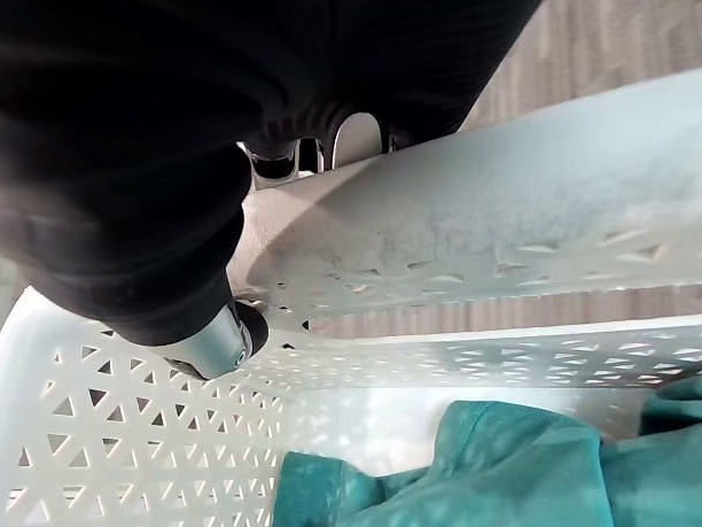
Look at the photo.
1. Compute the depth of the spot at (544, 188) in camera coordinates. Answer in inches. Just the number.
2.5
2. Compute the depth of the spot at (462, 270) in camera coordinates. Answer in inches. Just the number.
3.1
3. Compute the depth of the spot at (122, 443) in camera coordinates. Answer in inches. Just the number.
5.3
